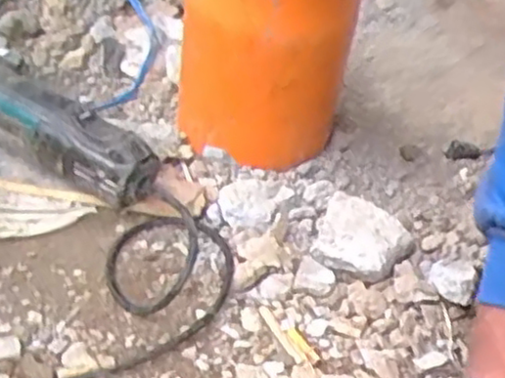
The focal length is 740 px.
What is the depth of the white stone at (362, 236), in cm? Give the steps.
Edges: (321, 216), (406, 258)
True span ~ 8.4 cm
Apparent span = sqrt((406 - 321)**2 + (258 - 216)**2) = 95 px
Depth = focal length * true span / apparent span = 740 * 8.4 / 95 = 65.4 cm
